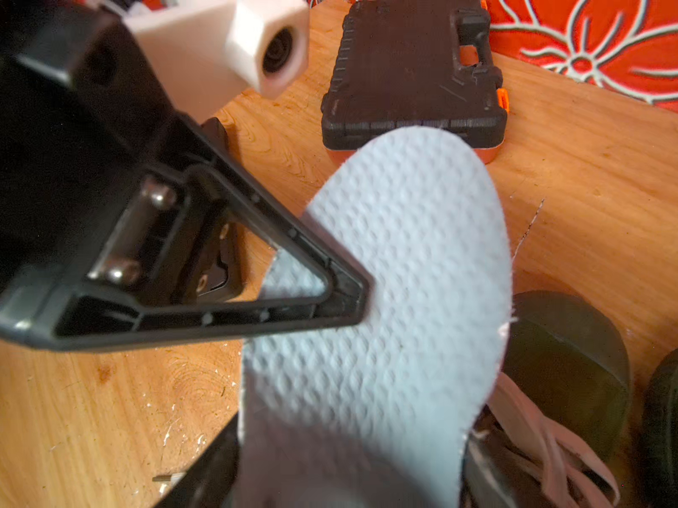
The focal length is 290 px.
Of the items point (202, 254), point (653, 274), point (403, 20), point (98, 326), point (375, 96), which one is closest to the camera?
point (98, 326)

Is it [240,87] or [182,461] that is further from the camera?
[182,461]

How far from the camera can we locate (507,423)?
12.7cm

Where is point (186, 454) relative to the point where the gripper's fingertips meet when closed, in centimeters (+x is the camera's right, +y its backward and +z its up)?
(-12.2, -13.2, -9.4)

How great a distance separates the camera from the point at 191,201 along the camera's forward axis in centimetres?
7.9

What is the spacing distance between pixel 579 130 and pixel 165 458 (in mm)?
496

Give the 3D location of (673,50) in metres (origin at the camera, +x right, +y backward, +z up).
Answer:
(0.349, -0.273, 0.198)

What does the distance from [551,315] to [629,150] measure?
234 mm

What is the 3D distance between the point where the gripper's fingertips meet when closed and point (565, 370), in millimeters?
153

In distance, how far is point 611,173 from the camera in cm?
27.2

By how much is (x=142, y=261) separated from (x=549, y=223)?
311mm

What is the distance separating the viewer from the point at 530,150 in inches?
11.96

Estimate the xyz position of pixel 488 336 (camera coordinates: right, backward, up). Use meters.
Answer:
(0.040, -0.073, -0.020)

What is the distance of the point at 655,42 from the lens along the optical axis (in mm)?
279

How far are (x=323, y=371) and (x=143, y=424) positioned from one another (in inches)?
9.77

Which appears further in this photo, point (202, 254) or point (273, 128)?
point (273, 128)

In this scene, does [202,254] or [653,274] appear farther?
[653,274]

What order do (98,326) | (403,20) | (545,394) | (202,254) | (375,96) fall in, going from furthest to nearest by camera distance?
(403,20), (375,96), (545,394), (202,254), (98,326)

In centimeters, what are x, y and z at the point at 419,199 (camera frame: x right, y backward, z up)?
(2.4, -8.4, 1.5)

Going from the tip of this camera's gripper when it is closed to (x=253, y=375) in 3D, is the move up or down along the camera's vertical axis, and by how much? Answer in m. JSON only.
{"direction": "up", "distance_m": 0.019}

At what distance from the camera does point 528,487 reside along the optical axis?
0.195ft

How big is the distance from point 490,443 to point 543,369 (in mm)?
137

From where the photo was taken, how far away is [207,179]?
0.08 metres

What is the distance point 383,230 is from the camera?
3.36 inches

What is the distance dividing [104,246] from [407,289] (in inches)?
2.92

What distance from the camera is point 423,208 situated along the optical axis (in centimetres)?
8.4

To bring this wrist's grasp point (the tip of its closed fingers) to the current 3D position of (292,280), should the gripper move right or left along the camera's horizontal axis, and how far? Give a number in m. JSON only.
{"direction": "left", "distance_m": 0.019}
